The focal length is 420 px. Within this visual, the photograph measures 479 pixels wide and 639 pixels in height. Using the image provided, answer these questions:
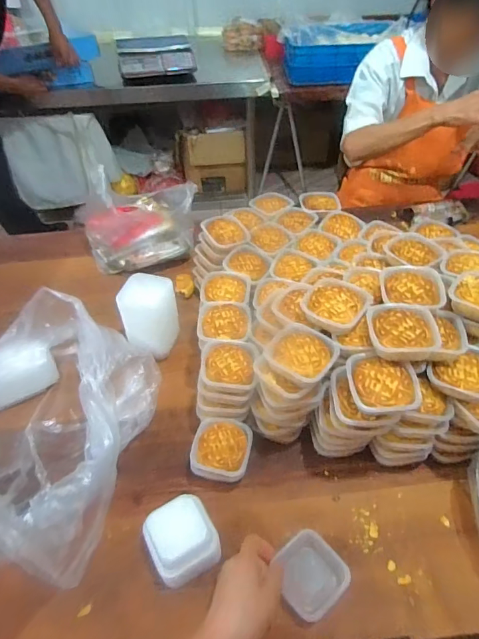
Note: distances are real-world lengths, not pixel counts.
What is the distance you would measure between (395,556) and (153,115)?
222.2cm

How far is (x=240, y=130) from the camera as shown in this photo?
2.070 meters

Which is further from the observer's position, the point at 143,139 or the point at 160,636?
the point at 143,139

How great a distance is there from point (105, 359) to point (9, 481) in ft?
0.704

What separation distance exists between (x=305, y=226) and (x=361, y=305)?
315mm

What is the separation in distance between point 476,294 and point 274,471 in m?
0.377

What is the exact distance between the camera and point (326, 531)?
566 millimetres

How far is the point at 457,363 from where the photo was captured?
545 mm

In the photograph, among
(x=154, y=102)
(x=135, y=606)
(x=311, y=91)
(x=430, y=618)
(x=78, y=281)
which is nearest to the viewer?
(x=430, y=618)

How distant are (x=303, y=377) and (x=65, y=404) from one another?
43.1 cm

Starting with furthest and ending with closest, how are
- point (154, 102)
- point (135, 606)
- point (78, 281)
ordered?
point (154, 102)
point (78, 281)
point (135, 606)

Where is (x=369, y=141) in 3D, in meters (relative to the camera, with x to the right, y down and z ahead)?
(0.310, -0.423, 0.996)

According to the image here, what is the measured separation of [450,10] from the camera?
930mm

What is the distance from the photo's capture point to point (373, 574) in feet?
1.727

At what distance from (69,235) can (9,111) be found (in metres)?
1.181

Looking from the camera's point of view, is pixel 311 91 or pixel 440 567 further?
pixel 311 91

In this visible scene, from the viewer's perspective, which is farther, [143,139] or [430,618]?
[143,139]

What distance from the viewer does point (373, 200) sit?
1267 millimetres

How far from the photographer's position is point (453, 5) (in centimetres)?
92.1

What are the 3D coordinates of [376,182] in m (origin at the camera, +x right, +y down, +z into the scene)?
(0.404, -0.403, 1.233)

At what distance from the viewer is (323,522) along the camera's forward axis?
0.576 metres

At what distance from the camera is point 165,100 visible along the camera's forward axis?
2110mm

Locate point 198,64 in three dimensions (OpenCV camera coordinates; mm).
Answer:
(-209, -1300, 2137)
